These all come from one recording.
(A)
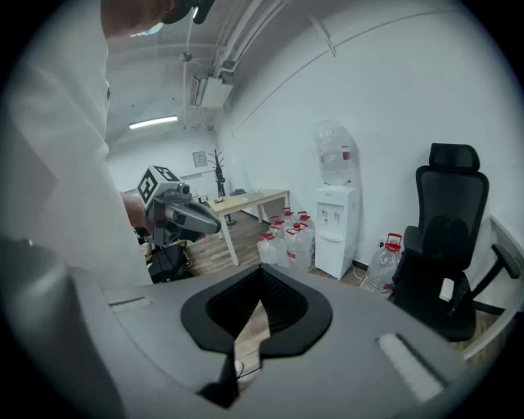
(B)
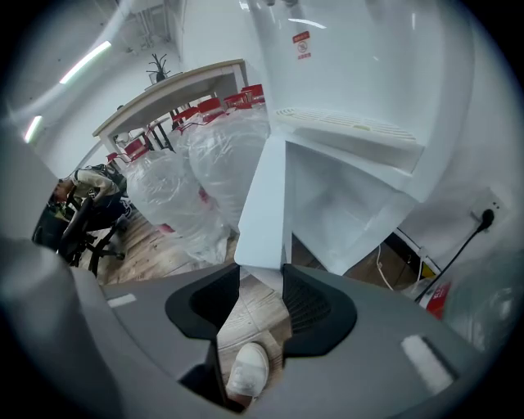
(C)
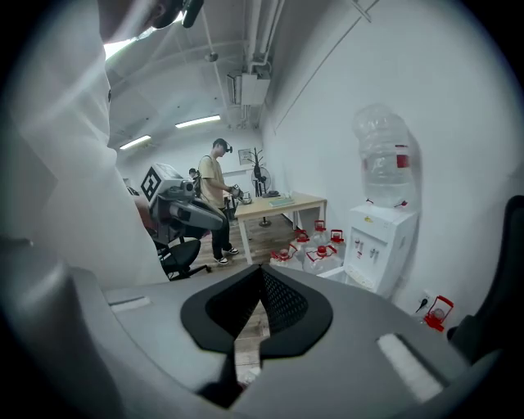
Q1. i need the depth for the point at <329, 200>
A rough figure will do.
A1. 1.3 m.

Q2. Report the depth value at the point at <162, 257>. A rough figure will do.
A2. 1.0 m.

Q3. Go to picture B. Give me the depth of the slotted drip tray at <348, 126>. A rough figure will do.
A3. 0.1 m.

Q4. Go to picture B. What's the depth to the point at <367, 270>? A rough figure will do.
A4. 0.3 m.

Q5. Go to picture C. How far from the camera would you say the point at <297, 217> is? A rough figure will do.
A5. 2.3 m.

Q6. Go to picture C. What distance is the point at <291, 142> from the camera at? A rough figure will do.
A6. 2.0 m.

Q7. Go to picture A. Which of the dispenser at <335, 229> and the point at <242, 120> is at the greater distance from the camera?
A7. The point at <242, 120>.

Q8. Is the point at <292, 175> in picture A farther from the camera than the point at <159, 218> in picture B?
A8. Yes.

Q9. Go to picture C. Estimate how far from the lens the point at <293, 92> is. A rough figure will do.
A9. 1.4 m.

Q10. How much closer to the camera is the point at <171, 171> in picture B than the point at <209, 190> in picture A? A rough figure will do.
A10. 4.2 m.

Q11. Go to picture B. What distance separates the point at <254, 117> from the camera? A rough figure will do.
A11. 0.3 m.

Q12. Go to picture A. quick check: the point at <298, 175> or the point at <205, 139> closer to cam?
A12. The point at <298, 175>.

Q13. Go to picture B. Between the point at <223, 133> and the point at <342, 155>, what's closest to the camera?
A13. The point at <342, 155>.

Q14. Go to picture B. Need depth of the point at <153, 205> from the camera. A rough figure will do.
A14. 0.3 m.

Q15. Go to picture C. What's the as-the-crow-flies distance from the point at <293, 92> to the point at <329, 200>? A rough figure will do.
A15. 1.7 m.

